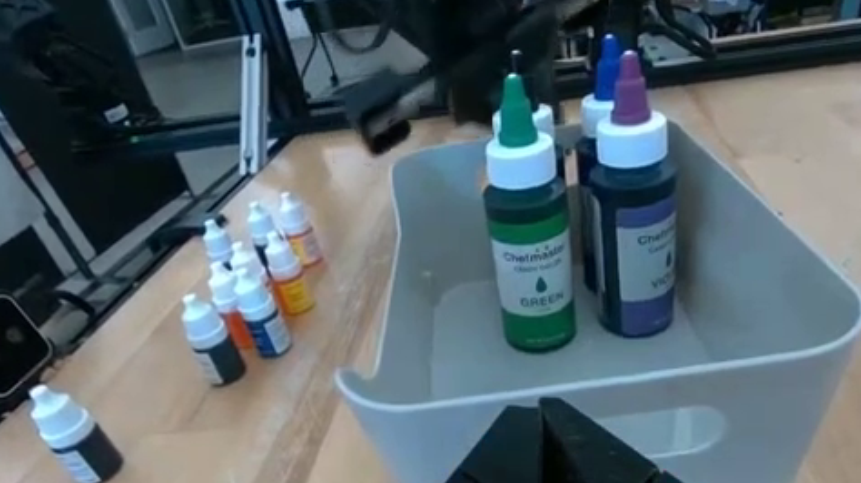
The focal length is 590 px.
Side to side, the width of the purple-capped bottle near 633,177 is about 0.032 m.
The straight-line distance between the green-capped bottle near 524,197 and the purple-capped bottle near 633,177 is 0.044 m.
The length of the purple-capped bottle near 633,177 is about 0.117 m.
Width-wise, the green-capped bottle near 524,197 comes in at 0.033 m.
Based on the photo, the length of the green-capped bottle near 524,197 is estimated at 0.116 m.
